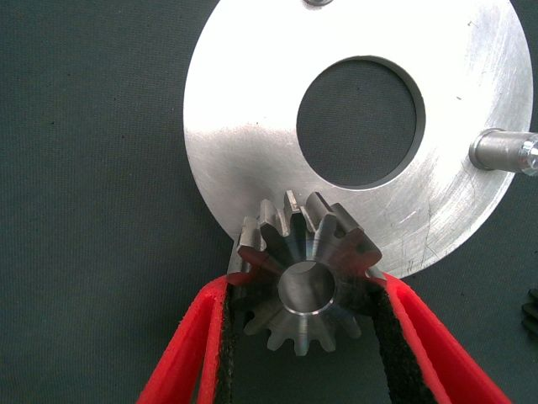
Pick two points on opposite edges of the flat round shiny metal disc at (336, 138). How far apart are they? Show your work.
Physical size ≈ 10.9 cm
Opposite edges: (184, 138), (474, 138)
Apparent size = 474 − 184 = 290 px
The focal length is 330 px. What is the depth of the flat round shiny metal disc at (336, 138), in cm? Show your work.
Depth = focal length × physical size / apparent size = 330 × 10.9 / 290 = 12.4 cm
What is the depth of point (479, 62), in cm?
11.6
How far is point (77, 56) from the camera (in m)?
0.12
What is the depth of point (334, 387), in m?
0.16
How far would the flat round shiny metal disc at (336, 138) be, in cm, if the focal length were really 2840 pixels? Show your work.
Depth = focal length × physical size / apparent size = 2840 × 10.9 / 290 = 106.7 cm
